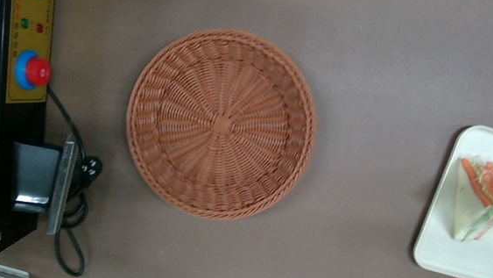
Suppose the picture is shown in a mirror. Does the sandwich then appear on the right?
no
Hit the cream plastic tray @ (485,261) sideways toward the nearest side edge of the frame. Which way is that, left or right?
right
